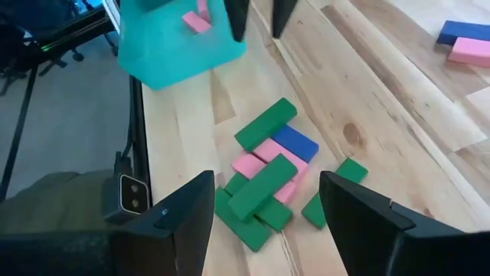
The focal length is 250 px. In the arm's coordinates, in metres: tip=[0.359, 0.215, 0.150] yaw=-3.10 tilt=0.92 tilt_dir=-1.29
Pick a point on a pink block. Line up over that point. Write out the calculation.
Pink block: pixel (470, 52)
Spot straight below the gripper: (310, 235)
Gap right in the picture ~ 0.196 m
Gap up in the picture ~ 0.179 m
Picture right, in the arm's axes = (cos(yaw), sin(yaw)) = (cos(-3.10), sin(-3.10)) = (-0.999, -0.042)
Picture up, in the arm's axes = (-sin(yaw), cos(yaw)) = (0.042, -0.999)
Move = gap right * picture right + gap up * picture up = 0.196 * (-0.999, -0.042) + 0.179 * (0.042, -0.999) = (-0.188, -0.187) m
Goal = tip + move = (0.359, 0.215) + (-0.188, -0.187) = (0.171, 0.028) m
Distance to move = sqrt((-0.188)**2 + (-0.187)**2) = 0.265 m
Lined up before the move (within 0.02 m)? 0.265 >= 0.02, so no
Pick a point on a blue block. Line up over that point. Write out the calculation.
Blue block: pixel (295, 142)
Spot straight below the gripper: (310, 235)
Gap right in the picture ~ -0.004 m
Gap up in the picture ~ 0.095 m
Picture right, in the arm's axes = (cos(yaw), sin(yaw)) = (cos(-3.10), sin(-3.10)) = (-0.999, -0.042)
Picture up, in the arm's axes = (-sin(yaw), cos(yaw)) = (0.042, -0.999)
Move = gap right * picture right + gap up * picture up = -0.004 * (-0.999, -0.042) + 0.095 * (0.042, -0.999) = (0.008, -0.095) m
Goal = tip + move = (0.359, 0.215) + (0.008, -0.095) = (0.367, 0.120) m
Distance to move = sqrt(0.008**2 + (-0.095)**2) = 0.095 m
Lined up before the move (within 0.02 m)? 0.095 >= 0.02, so no
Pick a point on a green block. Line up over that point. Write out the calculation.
Green block: pixel (281, 112)
Spot straight below the gripper: (310, 235)
Gap right in the picture ~ -0.015 m
Gap up in the picture ~ 0.129 m
Picture right, in the arm's axes = (cos(yaw), sin(yaw)) = (cos(-3.10), sin(-3.10)) = (-0.999, -0.042)
Picture up, in the arm's axes = (-sin(yaw), cos(yaw)) = (0.042, -0.999)
Move = gap right * picture right + gap up * picture up = -0.015 * (-0.999, -0.042) + 0.129 * (0.042, -0.999) = (0.020, -0.128) m
Goal = tip + move = (0.359, 0.215) + (0.020, -0.128) = (0.379, 0.087) m
Distance to move = sqrt(0.020**2 + (-0.128)**2) = 0.130 m
Lined up before the move (within 0.02 m)? 0.130 >= 0.02, so no
